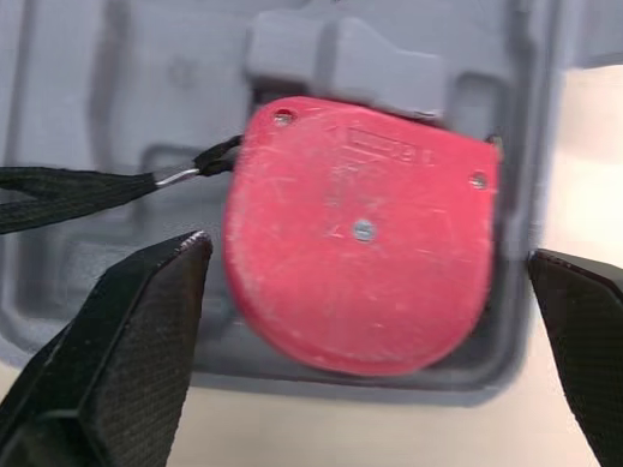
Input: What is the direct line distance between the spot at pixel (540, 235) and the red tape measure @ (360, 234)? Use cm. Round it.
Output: approx 5 centimetres
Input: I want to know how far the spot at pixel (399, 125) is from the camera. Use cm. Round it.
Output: 10 centimetres or so.
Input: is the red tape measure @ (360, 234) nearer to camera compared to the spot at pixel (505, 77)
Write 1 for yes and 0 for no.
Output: 1
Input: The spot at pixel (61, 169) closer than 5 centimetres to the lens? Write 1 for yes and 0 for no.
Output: 0
